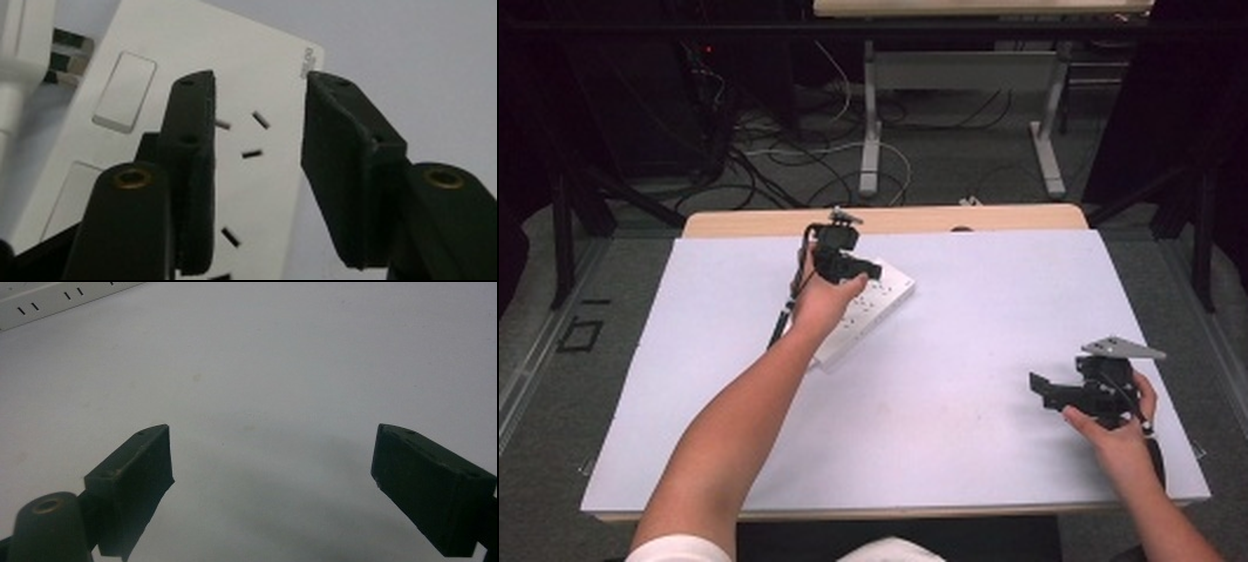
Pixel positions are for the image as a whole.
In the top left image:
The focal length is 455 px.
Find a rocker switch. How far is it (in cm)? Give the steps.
Position in the image: (126, 88)
Edge pixels: (107, 86), (145, 100)
Size in pixels = √((145 − 107)² + (100 − 86)²) = 40 px
True size ≈ 1.4 cm
Distance from the camera = focal length × true size ÷ size in pixels = 455 × 1.4 ÷ 40 = 15.9 cm
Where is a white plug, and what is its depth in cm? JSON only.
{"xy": [17, 32], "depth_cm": 15.2}
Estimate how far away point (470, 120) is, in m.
0.220
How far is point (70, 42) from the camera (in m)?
0.178
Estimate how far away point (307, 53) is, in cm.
18.5
